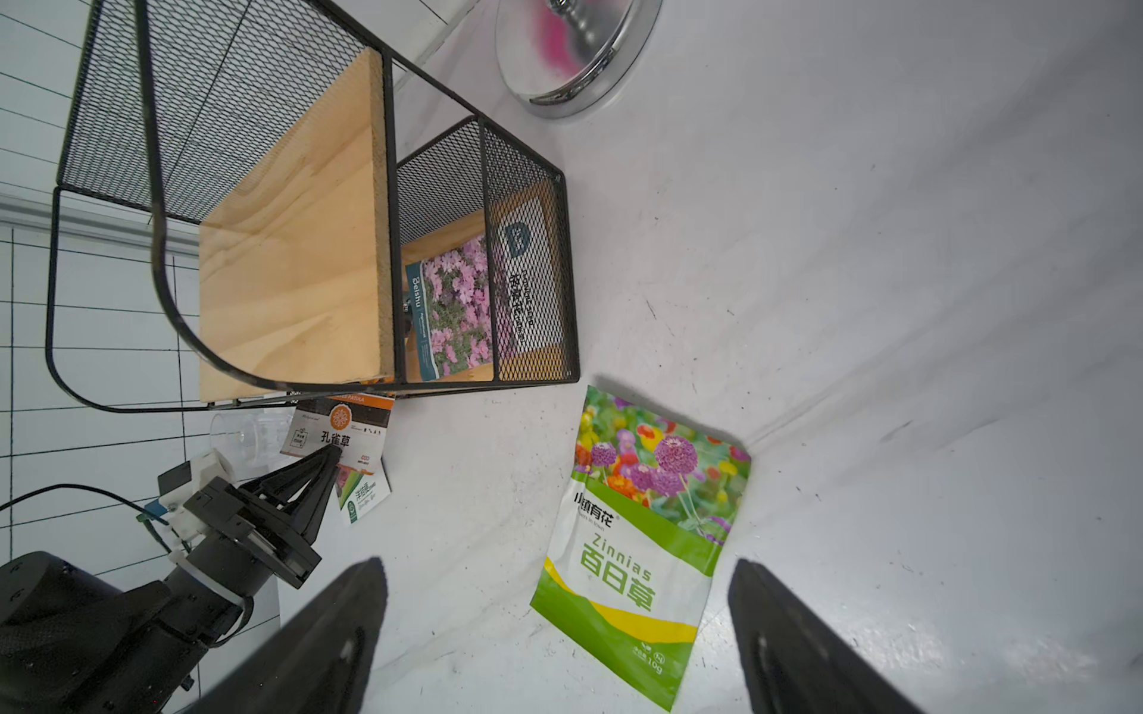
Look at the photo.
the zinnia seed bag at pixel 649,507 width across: 116 millimeters
